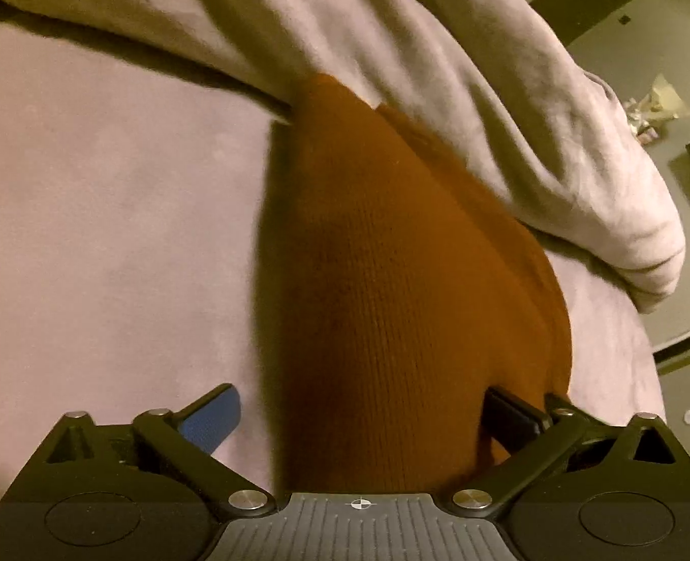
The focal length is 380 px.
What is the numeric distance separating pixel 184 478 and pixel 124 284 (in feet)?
0.31

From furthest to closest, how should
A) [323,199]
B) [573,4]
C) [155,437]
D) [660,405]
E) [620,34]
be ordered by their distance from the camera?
[573,4] → [620,34] → [660,405] → [323,199] → [155,437]

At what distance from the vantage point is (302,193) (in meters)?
0.16

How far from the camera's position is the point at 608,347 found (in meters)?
0.39

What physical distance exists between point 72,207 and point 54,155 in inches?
1.33

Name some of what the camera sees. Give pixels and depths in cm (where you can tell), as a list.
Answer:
- mauve bed sheet (103, 226): 13.7 cm
- bunched mauve duvet (485, 113): 26.2 cm
- rust-orange knit garment (399, 287)

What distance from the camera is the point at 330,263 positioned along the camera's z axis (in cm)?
14.2

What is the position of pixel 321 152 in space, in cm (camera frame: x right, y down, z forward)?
(-1.1, -5.8, 16.7)

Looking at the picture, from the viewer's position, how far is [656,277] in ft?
1.62

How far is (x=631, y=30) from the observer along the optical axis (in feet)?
5.89

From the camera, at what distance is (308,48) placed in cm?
19.8

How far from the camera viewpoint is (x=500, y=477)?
6.5cm

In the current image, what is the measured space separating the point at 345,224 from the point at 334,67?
0.414 feet

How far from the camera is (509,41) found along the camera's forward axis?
23.0cm

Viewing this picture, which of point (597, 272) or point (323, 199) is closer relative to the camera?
point (323, 199)

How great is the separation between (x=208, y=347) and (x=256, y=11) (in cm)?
18.7

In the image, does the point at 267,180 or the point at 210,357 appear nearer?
the point at 210,357

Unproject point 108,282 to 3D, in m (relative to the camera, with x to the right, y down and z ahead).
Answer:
(-0.094, 0.000, 0.130)
